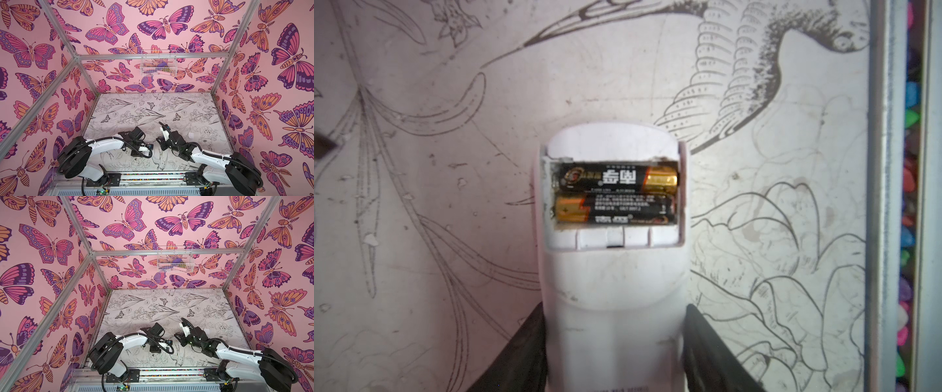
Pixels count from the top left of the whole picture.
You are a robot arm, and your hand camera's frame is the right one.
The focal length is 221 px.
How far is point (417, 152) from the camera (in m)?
0.093
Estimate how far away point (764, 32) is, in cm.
9.0
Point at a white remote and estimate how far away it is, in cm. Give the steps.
Location: (612, 285)
Endpoints: (537, 257), (689, 256)
Apparent span = √((689 − 537)² + (257 − 256)²) = 152 px
Physical span ≈ 5.7 cm
Distance from the camera = focal length × physical span / apparent span = 221 × 5.7 / 152 = 8.3 cm
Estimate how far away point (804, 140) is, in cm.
9.4
